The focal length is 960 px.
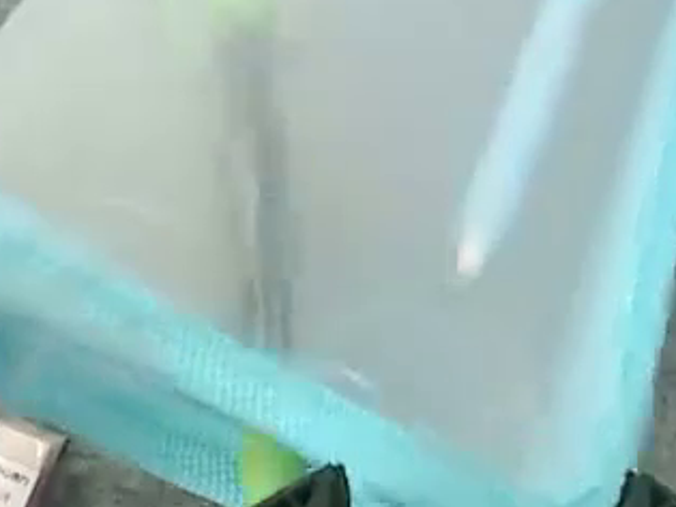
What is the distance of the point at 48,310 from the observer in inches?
6.10

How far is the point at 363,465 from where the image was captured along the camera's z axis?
15.2cm

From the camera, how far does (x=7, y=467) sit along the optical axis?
0.25 m

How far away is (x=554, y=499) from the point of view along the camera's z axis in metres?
0.15

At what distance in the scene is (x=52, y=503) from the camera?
26.0cm

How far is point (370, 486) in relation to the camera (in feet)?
0.50
